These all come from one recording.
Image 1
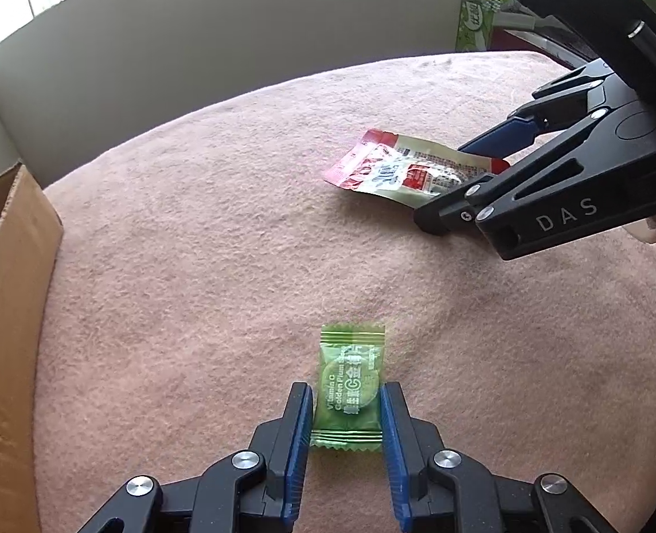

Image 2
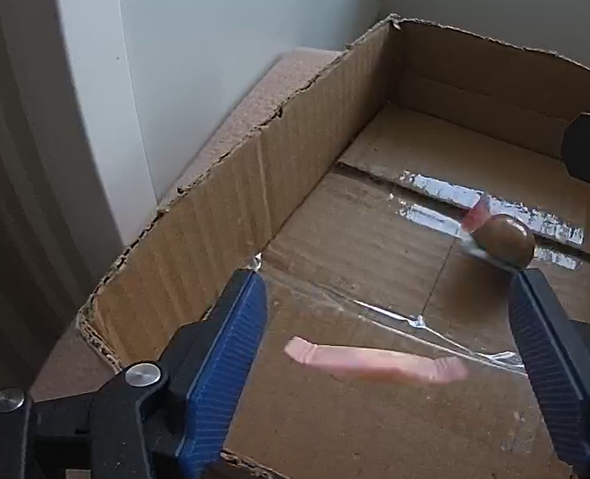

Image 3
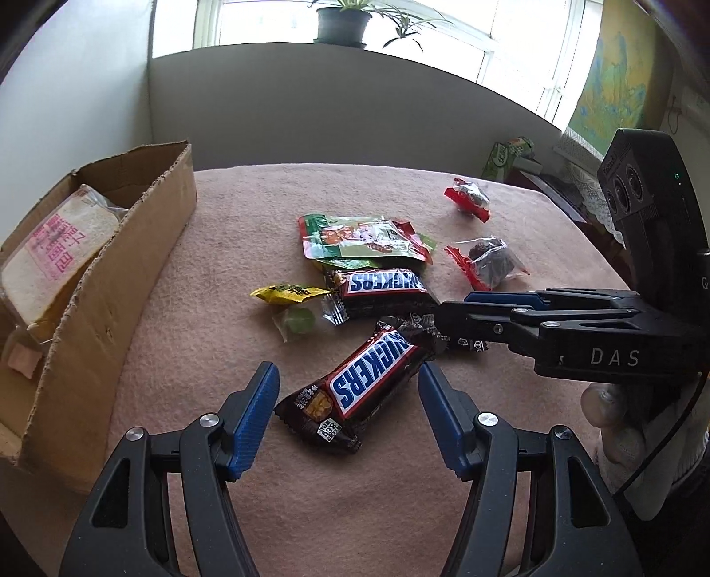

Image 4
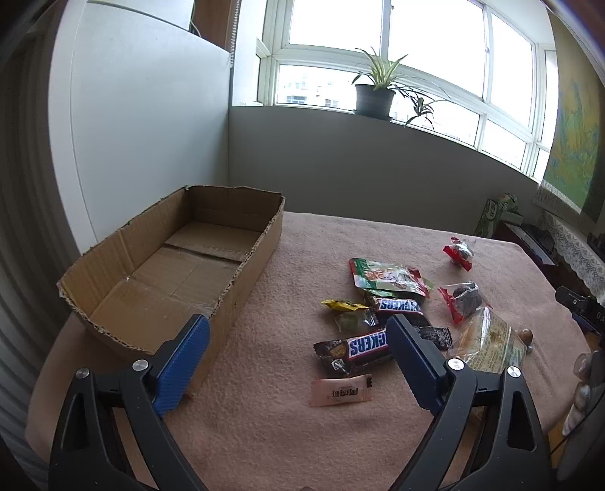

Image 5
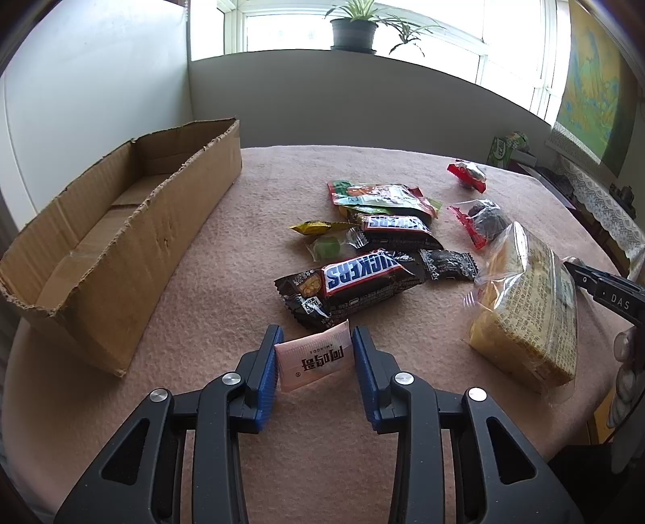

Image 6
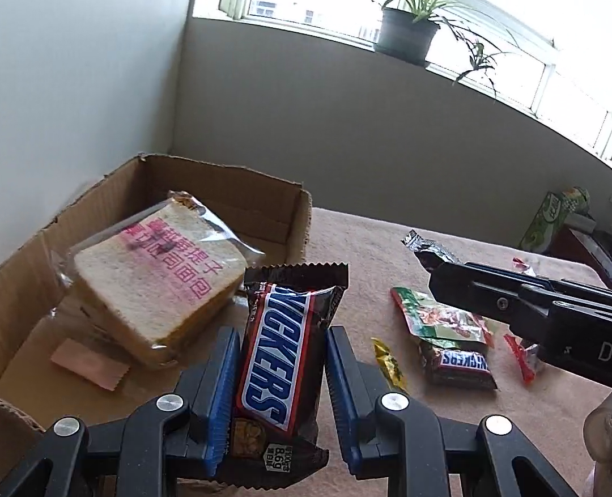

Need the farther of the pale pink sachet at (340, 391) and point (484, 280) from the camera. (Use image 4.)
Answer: point (484, 280)
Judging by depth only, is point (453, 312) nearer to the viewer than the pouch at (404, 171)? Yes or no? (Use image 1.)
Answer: yes
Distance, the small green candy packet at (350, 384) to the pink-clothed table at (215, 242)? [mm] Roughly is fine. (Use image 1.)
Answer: 109mm
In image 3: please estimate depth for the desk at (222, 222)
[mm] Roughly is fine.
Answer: 205mm
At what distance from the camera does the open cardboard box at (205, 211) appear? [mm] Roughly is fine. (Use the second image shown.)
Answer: 173mm
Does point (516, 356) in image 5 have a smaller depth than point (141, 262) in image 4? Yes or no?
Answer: yes
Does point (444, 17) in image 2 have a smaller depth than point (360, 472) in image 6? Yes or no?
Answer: no
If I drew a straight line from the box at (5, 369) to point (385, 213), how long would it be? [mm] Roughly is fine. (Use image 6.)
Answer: 887mm
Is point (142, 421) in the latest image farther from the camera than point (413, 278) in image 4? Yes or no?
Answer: no
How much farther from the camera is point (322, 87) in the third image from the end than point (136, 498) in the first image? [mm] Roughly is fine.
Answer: 1166mm
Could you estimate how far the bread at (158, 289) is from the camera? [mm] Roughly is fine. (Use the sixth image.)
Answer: 190mm
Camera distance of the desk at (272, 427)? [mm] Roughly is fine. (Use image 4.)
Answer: 126mm
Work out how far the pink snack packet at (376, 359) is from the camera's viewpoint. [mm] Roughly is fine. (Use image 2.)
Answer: 185mm
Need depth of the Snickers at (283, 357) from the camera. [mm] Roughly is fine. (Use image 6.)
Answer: 104mm
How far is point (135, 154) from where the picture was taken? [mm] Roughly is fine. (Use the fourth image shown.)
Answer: 288mm
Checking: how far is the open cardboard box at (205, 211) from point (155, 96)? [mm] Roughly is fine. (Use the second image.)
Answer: 91mm
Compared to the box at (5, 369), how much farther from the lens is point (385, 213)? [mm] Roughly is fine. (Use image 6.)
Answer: 775mm
